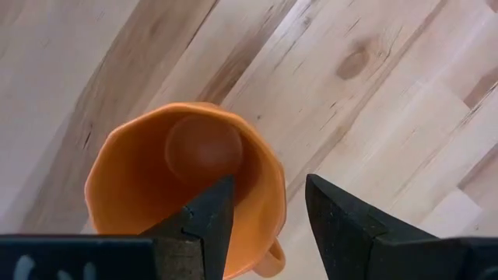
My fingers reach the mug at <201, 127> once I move 4.8 cm to the left, 0.1 cm up and 8.6 cm forward.
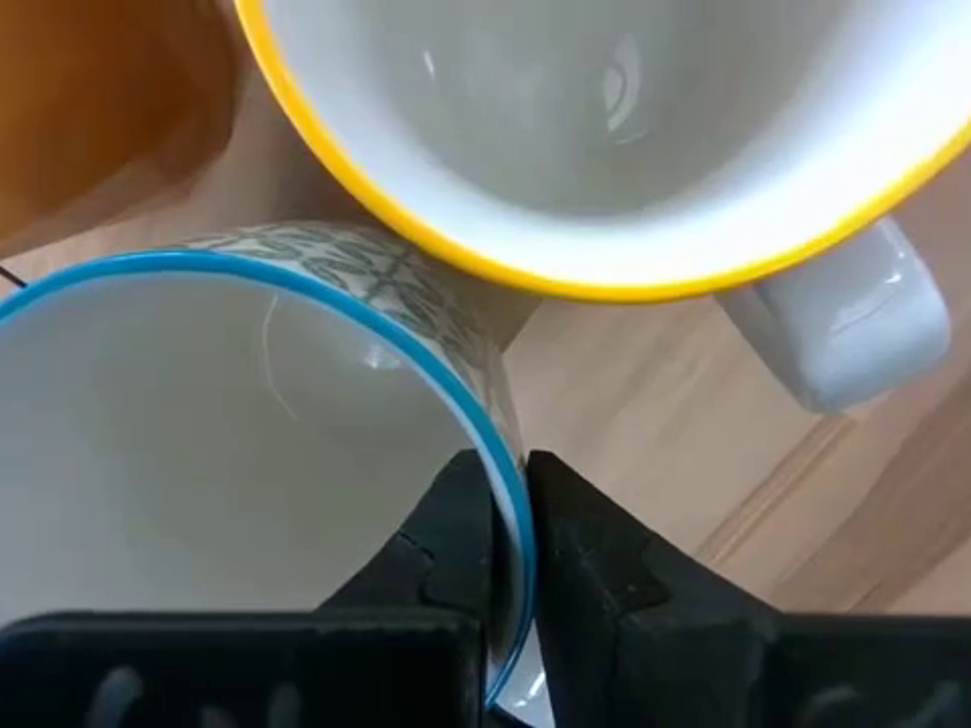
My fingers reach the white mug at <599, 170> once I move 2.7 cm to the right, 4.6 cm up and 7.6 cm forward.
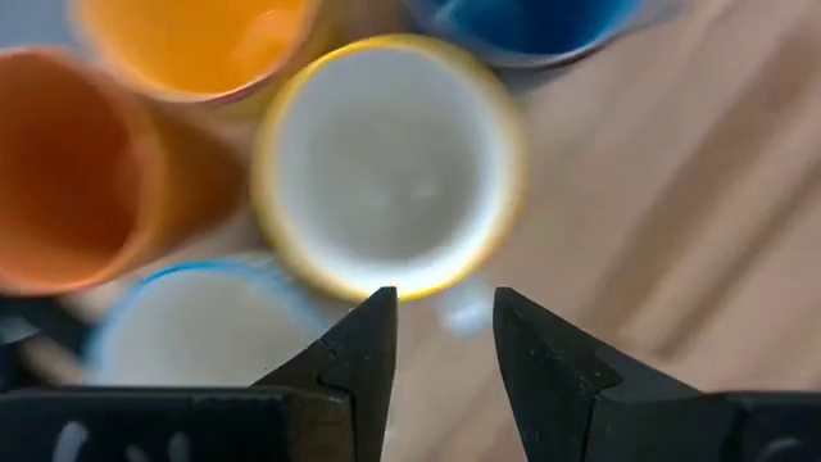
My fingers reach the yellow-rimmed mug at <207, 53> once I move 11.5 cm to the left, 7.0 cm up and 13.0 cm forward.
